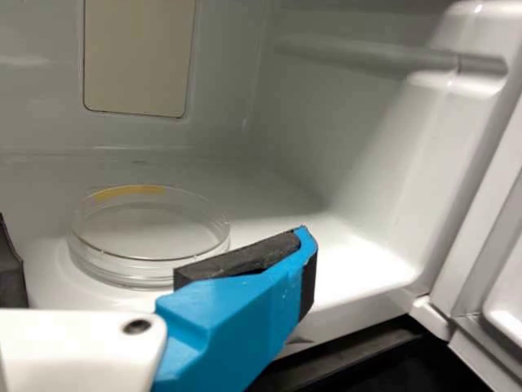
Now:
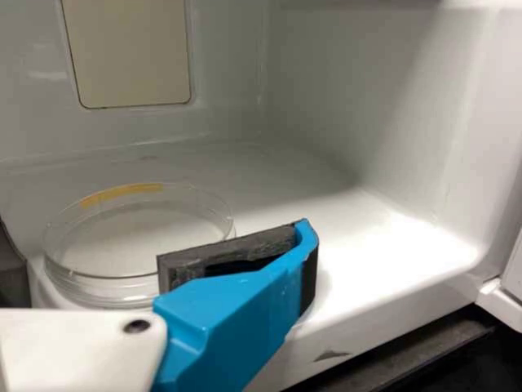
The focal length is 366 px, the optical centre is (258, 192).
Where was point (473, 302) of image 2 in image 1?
[407, 313]
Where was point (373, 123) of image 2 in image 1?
[344, 161]
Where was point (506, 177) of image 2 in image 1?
[440, 216]
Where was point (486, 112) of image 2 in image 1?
[431, 166]
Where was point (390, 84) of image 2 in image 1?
[361, 133]
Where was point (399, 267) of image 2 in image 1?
[355, 277]
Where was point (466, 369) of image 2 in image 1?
[397, 367]
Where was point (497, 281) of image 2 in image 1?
[427, 297]
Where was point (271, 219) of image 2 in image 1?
[253, 229]
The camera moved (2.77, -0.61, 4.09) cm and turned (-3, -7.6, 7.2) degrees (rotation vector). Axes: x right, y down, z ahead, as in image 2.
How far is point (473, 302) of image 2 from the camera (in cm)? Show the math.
Match in image 1: (407, 313)
Lens distortion: small
Without the rotation = (407, 313) rotated by (3, 7.6, -7.2) degrees = (478, 276)
Parallax in y = 276 - 302 = -26 px
Pixels from centre = 276 - 192 = 84 px
Depth = (focal length * move down - pixels from centre * move ahead) / parallax = (366 * (-0.61) - 84 * 4.09) / (-26) = (-223.26 - 343.56) / (-26) = -566.82 / (-26) = 21.8 cm
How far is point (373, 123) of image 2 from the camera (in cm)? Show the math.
Match in image 1: (344, 161)
Lens distortion: small
Without the rotation = (344, 161) rotated by (3, 7.6, -7.2) degrees = (392, 126)
Parallax in x = 392 - 373 = 19 px
Pixels from centre = 392 - 258 = 134 px
Depth = (focal length * move right - pixels from centre * move ahead) / parallax = (366 * 2.77 - 134 * 4.09) / 19 = (1013.82 - 548.06) / 19 = 465.76 / 19 = 24.5 cm
